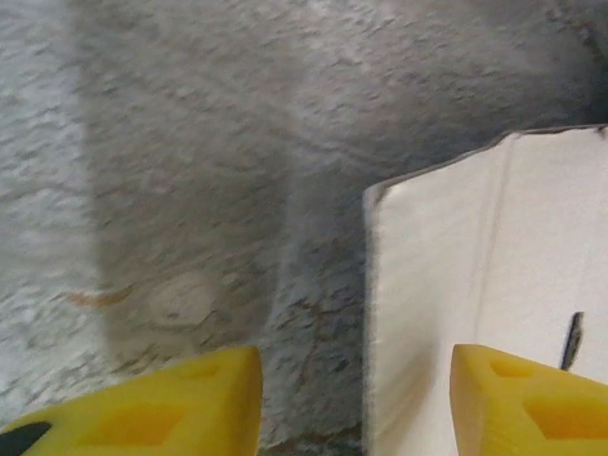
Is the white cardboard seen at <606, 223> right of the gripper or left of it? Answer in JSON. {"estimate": "right"}
